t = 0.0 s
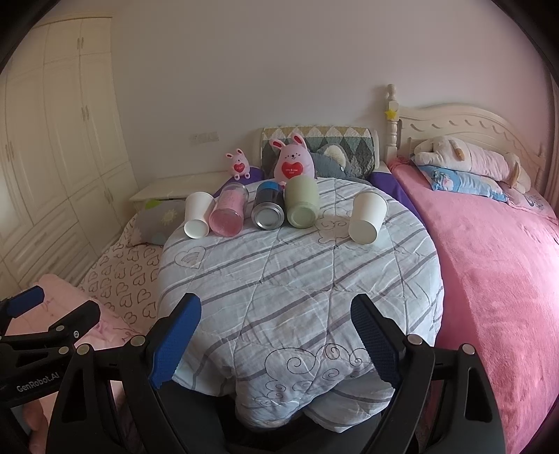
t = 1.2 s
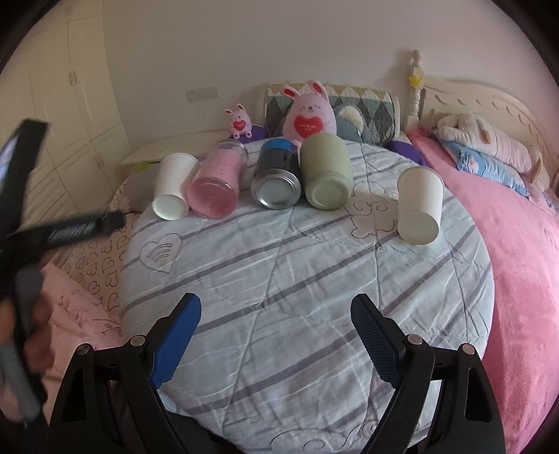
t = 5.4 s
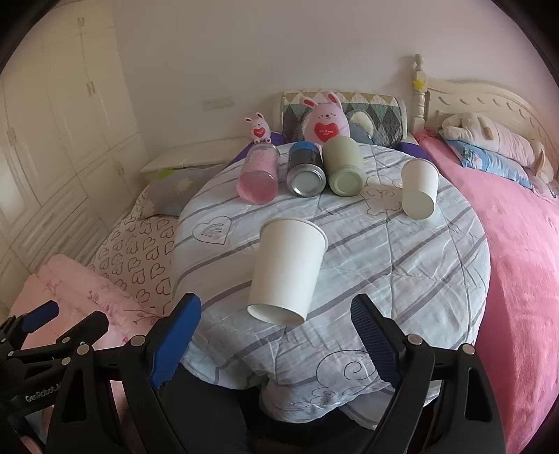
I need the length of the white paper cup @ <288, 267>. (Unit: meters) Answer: The real-world length of the white paper cup @ <288, 267> comes to approximately 0.104 meters.
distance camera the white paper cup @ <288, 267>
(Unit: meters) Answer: The white paper cup @ <288, 267> is at a depth of 0.178 meters.
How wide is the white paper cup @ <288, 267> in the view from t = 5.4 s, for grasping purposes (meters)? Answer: The physical width of the white paper cup @ <288, 267> in the view from t = 5.4 s comes out to 0.057 meters.
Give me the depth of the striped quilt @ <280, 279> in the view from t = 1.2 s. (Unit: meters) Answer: From where the picture was taken, the striped quilt @ <280, 279> in the view from t = 1.2 s is about 0.205 meters away.
